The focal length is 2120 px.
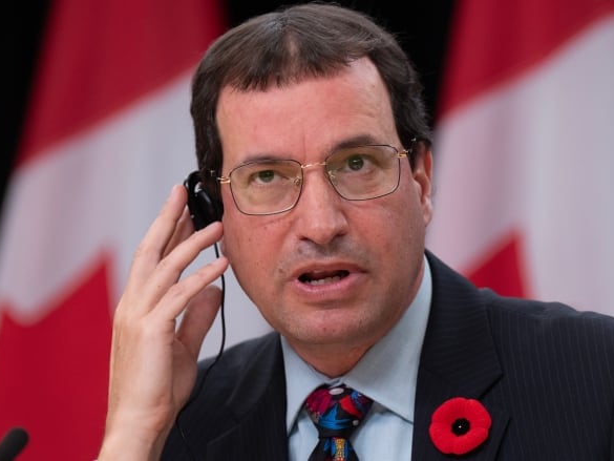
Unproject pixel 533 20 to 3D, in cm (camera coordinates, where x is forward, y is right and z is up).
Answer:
(689, 74, 68)

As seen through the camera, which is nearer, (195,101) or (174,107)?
(195,101)

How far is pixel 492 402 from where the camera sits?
4.09 meters

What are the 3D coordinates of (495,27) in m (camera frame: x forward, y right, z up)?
(6.99, 0.62, 0.67)

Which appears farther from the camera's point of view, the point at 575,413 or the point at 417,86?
the point at 417,86

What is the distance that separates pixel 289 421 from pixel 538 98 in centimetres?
255

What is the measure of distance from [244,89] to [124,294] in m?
0.56

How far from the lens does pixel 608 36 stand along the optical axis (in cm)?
654

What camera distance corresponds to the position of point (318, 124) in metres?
4.09

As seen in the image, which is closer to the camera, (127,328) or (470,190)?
(127,328)

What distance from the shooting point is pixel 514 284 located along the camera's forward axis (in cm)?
668

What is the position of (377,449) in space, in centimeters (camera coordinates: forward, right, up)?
(419, 14, -43)

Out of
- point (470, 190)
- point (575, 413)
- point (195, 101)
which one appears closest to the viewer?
point (575, 413)

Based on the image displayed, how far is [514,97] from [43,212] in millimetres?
1701

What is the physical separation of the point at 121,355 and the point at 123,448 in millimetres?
259

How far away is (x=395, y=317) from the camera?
4.34 meters

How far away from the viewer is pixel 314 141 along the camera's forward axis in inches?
160

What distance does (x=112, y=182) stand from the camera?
7.39 meters

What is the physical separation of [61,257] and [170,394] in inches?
123

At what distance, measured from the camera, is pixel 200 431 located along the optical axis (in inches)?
184

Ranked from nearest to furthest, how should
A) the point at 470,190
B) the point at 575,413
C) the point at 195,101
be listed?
the point at 575,413 → the point at 195,101 → the point at 470,190

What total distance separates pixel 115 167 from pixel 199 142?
282 cm

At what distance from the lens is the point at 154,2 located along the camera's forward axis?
7.62m
